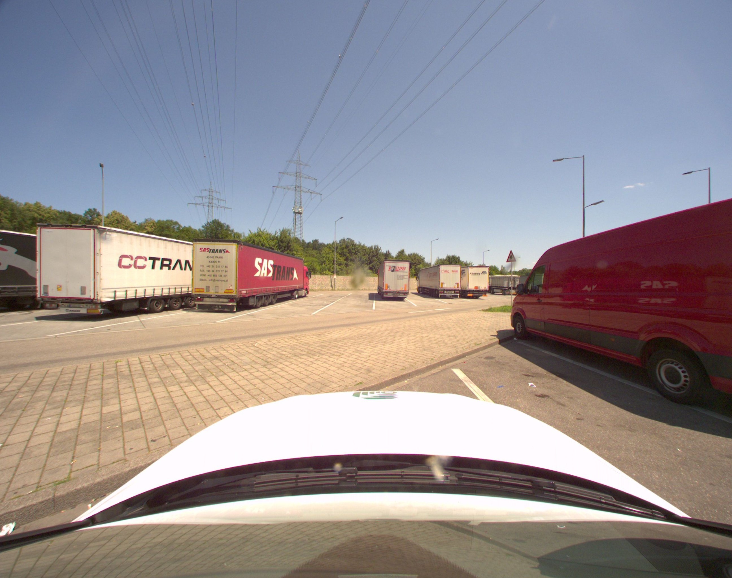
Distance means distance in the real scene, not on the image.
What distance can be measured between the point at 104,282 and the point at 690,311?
57.3 ft

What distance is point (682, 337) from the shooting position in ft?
11.3

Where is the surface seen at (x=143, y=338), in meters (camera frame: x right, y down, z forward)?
(-6.93, 1.54, 8.34)

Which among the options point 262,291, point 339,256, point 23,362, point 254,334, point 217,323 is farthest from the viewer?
point 339,256

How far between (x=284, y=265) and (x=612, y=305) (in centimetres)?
2134

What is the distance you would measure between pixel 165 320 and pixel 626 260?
15745mm

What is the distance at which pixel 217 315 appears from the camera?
14.5m

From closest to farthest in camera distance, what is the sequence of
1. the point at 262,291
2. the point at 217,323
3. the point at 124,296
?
1. the point at 217,323
2. the point at 124,296
3. the point at 262,291

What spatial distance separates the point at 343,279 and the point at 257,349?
44.7 meters

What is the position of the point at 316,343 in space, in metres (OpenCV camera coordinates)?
(-1.32, 1.35, 6.65)

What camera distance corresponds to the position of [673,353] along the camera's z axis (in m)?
3.54

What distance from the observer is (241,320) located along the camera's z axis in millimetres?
12942

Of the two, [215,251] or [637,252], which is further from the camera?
[215,251]

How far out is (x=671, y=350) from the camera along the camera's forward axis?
11.9ft

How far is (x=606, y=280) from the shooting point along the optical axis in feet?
15.7

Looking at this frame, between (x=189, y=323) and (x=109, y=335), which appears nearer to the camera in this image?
(x=109, y=335)

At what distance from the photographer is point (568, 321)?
574 centimetres

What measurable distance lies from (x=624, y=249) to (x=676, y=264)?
91cm

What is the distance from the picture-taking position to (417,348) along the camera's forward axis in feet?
20.9

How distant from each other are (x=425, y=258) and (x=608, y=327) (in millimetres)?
69681

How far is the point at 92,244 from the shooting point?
1132cm

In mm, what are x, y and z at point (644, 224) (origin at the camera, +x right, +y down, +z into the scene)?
(4153, -944, 4170)

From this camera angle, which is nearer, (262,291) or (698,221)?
(698,221)
